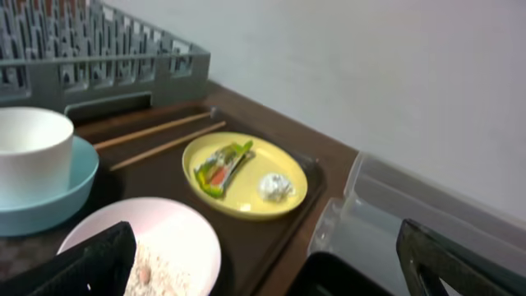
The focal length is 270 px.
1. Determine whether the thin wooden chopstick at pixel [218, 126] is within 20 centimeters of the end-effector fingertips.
no
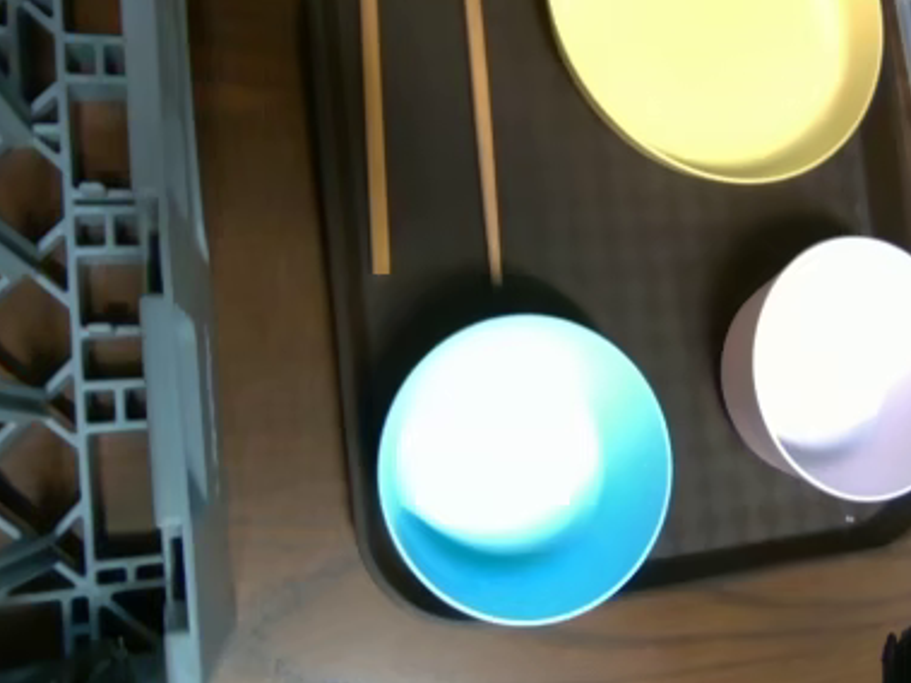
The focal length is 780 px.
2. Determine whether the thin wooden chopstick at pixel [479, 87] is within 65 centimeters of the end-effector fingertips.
yes
